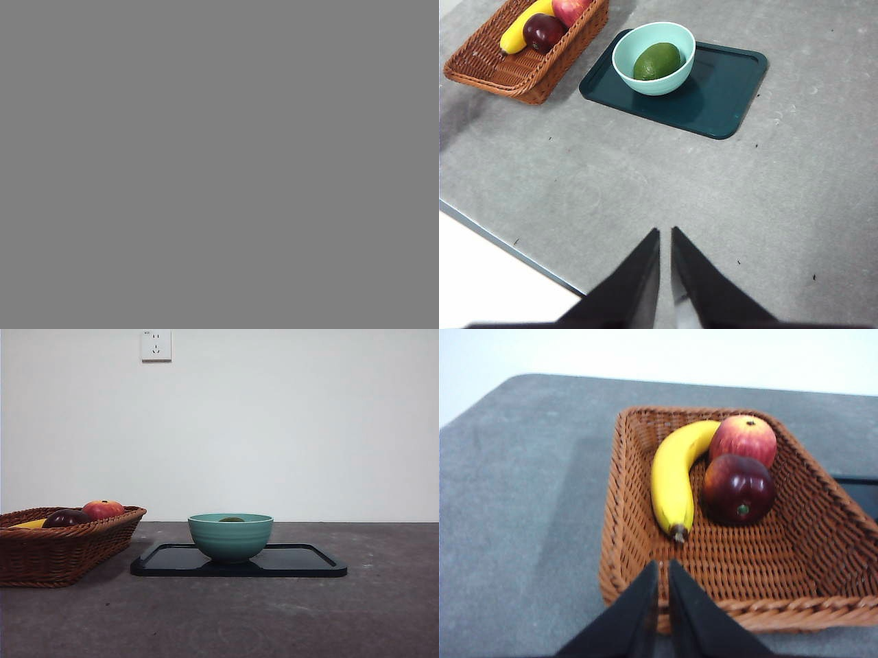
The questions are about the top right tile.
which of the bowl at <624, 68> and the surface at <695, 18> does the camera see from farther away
The surface at <695, 18>
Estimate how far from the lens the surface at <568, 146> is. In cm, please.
About 45.4cm
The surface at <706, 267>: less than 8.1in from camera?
Yep
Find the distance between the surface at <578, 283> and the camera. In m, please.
About 0.352m
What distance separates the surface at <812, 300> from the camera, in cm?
About 30.5cm
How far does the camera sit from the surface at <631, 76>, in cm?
About 46.1cm
